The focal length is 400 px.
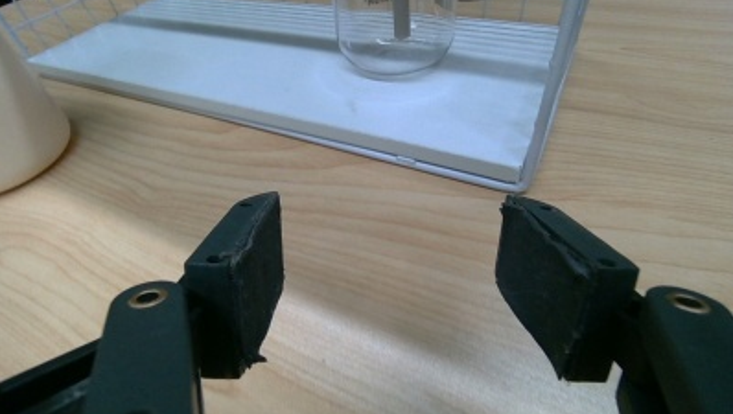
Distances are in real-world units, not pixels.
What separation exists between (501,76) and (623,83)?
7.8 cm

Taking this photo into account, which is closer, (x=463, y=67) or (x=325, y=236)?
(x=325, y=236)

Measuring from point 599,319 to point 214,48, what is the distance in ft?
1.012

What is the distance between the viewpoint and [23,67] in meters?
0.221

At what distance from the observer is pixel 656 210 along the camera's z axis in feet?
0.574

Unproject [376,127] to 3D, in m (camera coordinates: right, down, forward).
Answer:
(0.005, -0.041, 0.207)

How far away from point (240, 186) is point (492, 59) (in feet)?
0.552

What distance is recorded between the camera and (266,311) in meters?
0.085

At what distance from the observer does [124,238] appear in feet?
0.631

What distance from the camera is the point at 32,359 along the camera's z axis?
151 mm

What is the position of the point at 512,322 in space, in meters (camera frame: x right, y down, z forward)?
(0.053, 0.042, 0.146)

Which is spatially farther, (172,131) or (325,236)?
(172,131)

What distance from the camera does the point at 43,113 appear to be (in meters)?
0.232

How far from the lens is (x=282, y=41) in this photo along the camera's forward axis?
293 millimetres

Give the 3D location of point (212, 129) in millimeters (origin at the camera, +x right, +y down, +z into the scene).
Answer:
(-97, -49, 251)

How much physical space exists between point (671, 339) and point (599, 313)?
13 mm

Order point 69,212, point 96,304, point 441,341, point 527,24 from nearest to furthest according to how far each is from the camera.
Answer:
point 441,341 < point 96,304 < point 69,212 < point 527,24

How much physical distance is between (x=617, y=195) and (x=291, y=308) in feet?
0.499

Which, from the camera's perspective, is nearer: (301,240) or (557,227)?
(557,227)

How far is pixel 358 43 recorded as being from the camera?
22.8 cm

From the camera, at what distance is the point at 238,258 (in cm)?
7.1

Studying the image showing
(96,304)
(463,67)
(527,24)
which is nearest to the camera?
(96,304)
